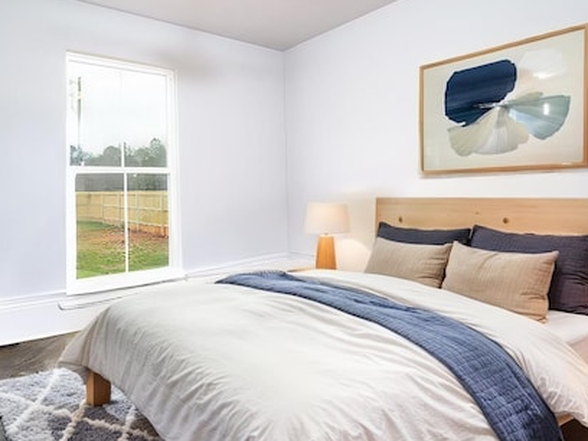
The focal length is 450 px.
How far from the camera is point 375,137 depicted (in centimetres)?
387

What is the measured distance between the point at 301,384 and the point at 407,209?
244 cm

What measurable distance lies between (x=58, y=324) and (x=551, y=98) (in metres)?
3.93

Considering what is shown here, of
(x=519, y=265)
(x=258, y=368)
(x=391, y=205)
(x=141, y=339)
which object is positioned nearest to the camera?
(x=258, y=368)

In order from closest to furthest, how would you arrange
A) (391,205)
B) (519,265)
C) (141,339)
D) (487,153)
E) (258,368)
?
(258,368) < (141,339) < (519,265) < (487,153) < (391,205)

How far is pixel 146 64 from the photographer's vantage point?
13.2ft

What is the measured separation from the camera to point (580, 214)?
8.36 ft

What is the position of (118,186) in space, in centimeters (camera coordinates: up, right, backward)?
(31, -155, -406)

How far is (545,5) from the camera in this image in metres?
2.68

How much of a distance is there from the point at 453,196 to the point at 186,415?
8.08 ft

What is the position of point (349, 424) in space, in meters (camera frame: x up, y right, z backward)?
(-0.53, 0.15, -1.20)

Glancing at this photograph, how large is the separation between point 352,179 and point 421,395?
9.57 feet

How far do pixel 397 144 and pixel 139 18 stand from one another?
251cm

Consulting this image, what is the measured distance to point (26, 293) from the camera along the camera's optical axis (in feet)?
11.7

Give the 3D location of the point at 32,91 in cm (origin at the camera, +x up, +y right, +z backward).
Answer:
(100, -202, -350)

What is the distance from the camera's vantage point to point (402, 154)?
364cm

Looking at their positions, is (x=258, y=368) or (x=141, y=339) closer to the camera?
(x=258, y=368)

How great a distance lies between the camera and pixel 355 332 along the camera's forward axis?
1.72 m

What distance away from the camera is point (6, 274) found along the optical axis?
3.46 metres

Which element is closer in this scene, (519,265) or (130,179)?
(519,265)

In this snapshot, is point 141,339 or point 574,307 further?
point 574,307

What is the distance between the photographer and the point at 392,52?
3656 mm

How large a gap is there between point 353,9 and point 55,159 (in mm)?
2750
